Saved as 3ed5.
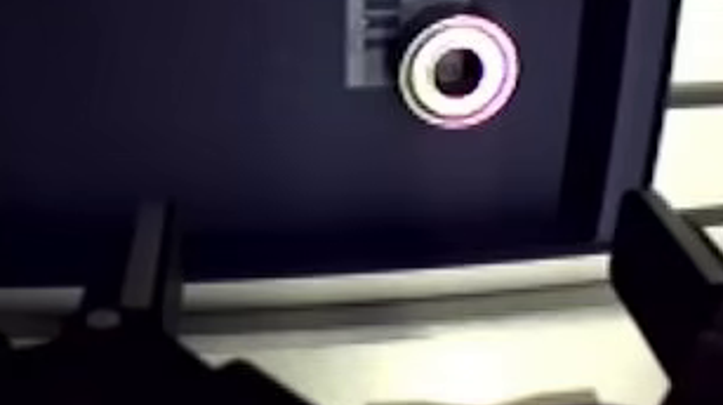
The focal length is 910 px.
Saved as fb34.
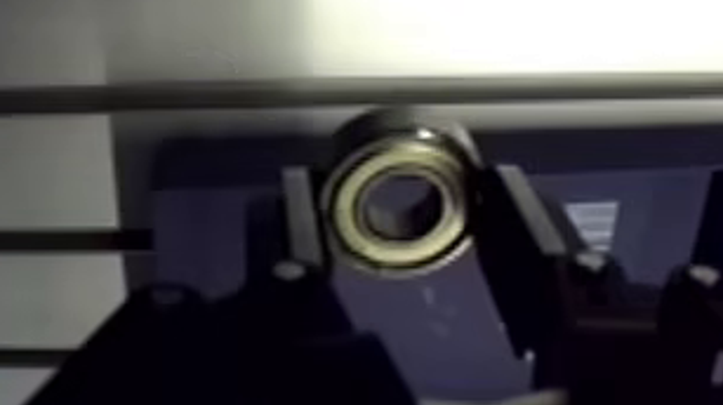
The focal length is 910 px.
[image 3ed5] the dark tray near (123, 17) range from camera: 9.6 inches
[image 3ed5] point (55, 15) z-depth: 9.5 inches
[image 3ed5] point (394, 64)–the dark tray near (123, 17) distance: 3.1 inches
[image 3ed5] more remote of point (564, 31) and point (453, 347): point (453, 347)
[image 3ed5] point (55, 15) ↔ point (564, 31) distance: 5.9 inches
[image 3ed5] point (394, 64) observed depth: 10.2 inches
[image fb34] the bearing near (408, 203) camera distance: 7.3 inches
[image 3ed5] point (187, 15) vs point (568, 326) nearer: point (187, 15)
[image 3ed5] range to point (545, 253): 11.4 inches
